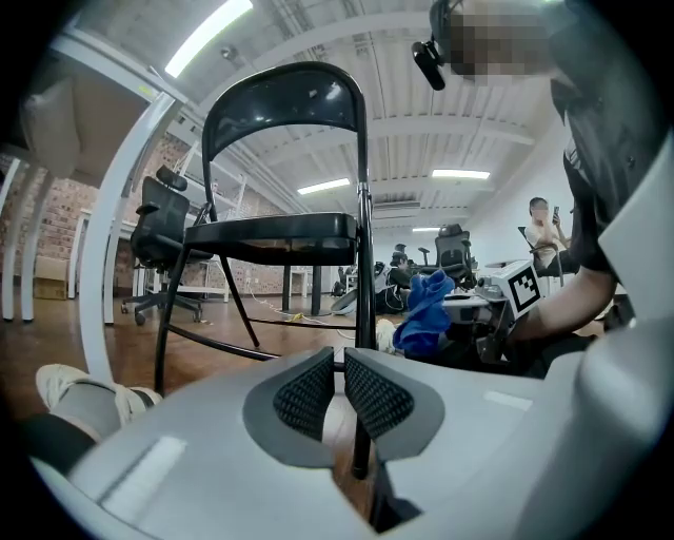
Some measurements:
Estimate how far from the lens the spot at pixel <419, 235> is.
504.5 centimeters.
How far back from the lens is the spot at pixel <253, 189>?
311.7 centimeters.
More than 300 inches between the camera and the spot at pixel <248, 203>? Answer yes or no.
No.
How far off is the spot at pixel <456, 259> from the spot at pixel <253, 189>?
402.9 centimeters.
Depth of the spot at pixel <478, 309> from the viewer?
18.4 centimeters.
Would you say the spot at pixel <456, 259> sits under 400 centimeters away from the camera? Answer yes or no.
Yes.
